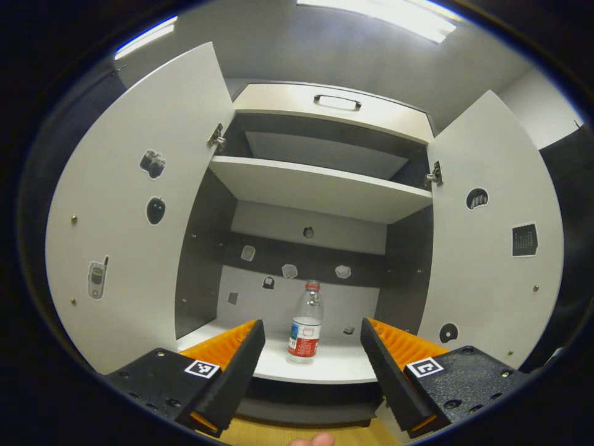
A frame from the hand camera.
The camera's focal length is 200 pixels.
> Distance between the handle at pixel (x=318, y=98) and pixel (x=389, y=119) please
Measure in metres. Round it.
0.18 m
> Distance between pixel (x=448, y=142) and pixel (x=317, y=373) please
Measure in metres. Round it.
0.60 m
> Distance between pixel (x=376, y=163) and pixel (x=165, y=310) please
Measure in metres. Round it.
0.64 m
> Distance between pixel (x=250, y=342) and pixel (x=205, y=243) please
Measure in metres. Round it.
0.38 m
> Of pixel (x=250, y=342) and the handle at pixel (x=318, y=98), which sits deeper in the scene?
the handle at pixel (x=318, y=98)
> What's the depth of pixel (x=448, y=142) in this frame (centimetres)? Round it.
28 cm
